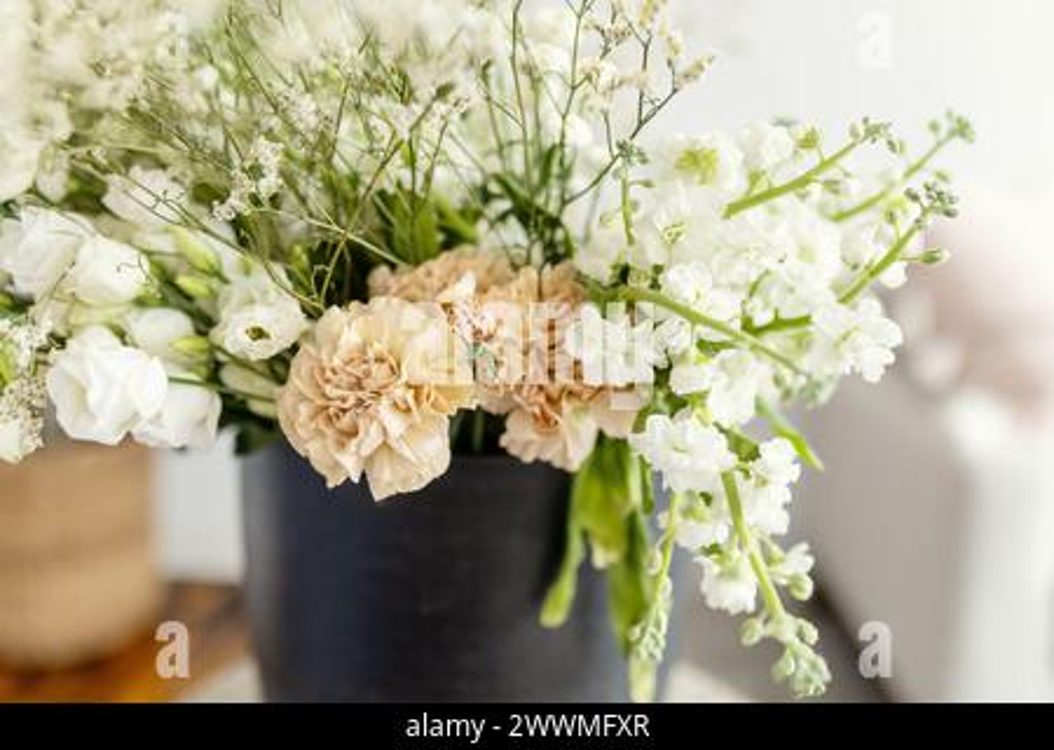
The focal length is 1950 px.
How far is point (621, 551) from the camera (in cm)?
83.9
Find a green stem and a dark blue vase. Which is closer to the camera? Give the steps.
Green stem: pixel (708, 324), depth: about 73.9 cm
Dark blue vase: pixel (418, 589), depth: about 83.9 cm
Depths: 73.9 < 83.9
Closer to the camera: green stem
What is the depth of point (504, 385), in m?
0.77
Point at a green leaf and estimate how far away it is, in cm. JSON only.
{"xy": [567, 566], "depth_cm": 83.8}
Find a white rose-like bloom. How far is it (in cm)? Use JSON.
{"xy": [104, 387], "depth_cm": 72.9}
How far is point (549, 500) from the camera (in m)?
0.83
